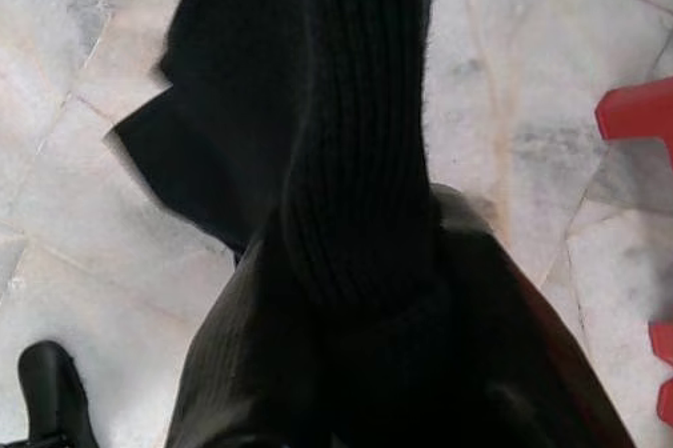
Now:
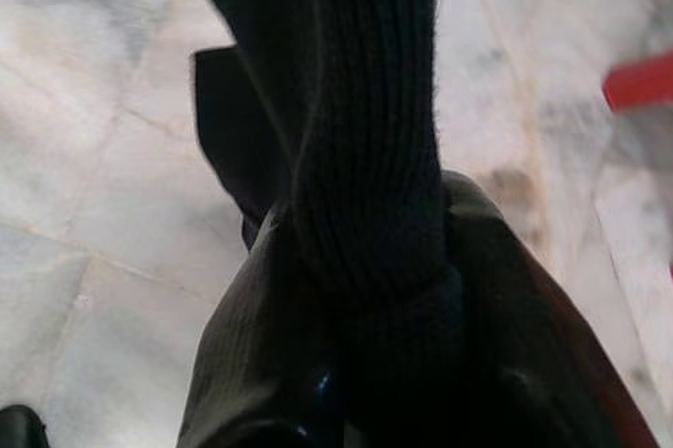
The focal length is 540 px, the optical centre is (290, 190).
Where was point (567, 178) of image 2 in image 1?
[539, 208]
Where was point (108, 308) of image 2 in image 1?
[39, 292]
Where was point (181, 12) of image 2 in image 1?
[138, 0]
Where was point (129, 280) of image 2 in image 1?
[62, 267]
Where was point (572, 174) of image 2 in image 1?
[546, 204]
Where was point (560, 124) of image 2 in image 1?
[538, 149]
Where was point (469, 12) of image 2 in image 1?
[451, 17]
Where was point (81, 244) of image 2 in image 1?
[20, 227]
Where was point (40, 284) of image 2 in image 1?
out of view
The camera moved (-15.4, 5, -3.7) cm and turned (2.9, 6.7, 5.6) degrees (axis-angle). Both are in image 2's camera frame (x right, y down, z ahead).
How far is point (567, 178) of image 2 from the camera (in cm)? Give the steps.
Match in image 1: (539, 208)
Lens distortion: small
Corrected for the turn = (539, 208) rotated by (-2.9, -6.7, -5.6) degrees = (468, 214)
Disparity in x = 468 - 567 = -99 px
Pixels from centre = 468 - 290 = 178 px
Depth = (focal length * move right - pixels from centre * move ahead) / disparity = (540 * (-15.4) - 178 * (-3.7)) / (-99) = (-8316 - (-658.6)) / (-99) = -7657.4 / (-99) = 77.3 cm
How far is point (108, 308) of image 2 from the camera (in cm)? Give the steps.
Match in image 1: (39, 292)
Lens distortion: small
Corrected for the turn = (39, 292) rotated by (-2.9, -6.7, -5.6) degrees = (-33, 357)
Disparity in x = -33 - 108 = -141 px
Pixels from centre = -33 - 290 = -323 px
Depth = (focal length * move right - pixels from centre * move ahead) / disparity = (540 * (-15.4) - (-323) * (-3.7)) / (-141) = (-8316 - 1195.1) / (-141) = -9511.1 / (-141) = 67.5 cm
